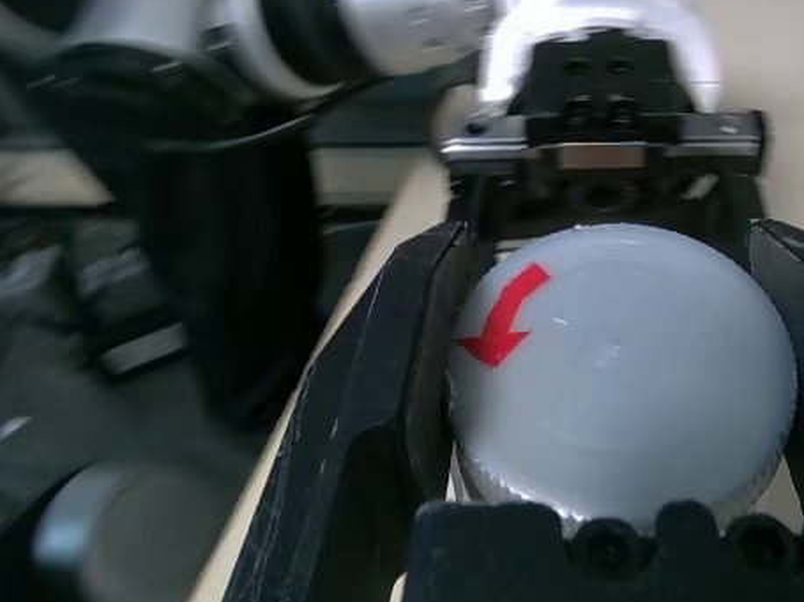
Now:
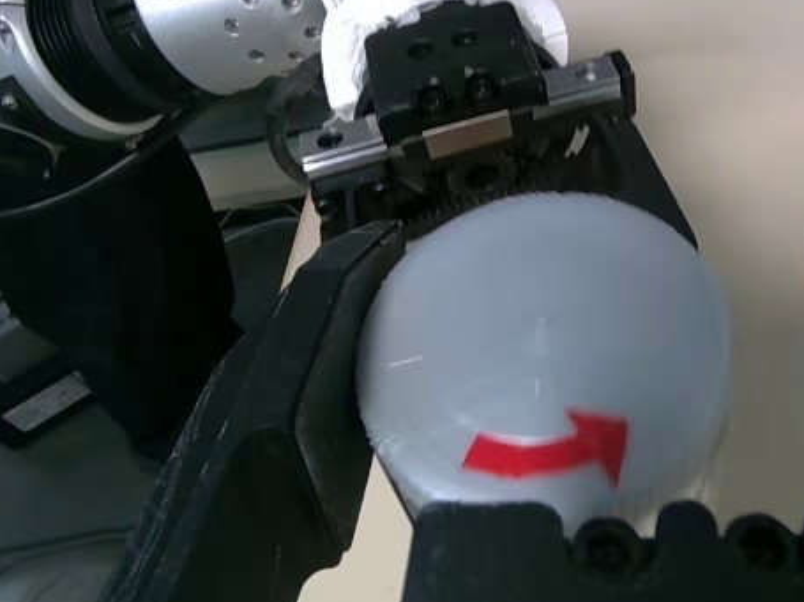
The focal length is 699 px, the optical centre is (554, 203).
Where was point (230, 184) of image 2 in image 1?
[342, 181]
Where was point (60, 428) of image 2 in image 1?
[150, 374]
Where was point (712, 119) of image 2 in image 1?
out of view
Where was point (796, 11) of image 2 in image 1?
out of view
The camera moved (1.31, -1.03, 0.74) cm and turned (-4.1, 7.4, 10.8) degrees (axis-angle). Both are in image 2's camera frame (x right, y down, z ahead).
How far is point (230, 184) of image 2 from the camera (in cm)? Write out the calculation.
Match in image 1: (342, 181)
Lens distortion: small
Without the rotation = (342, 181) rotated by (4.1, -7.4, -10.8) degrees = (233, 180)
Shift in y = 180 - 184 = -4 px, too small to triangulate
Depth: about 142.6 cm
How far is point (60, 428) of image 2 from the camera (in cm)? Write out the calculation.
Match in image 1: (150, 374)
Lens distortion: small
Without the rotation = (150, 374) rotated by (4.1, -7.4, -10.8) degrees = (68, 420)
Shift in x = 68 - 60 = 8 px, too small to triangulate
Depth: about 122.4 cm
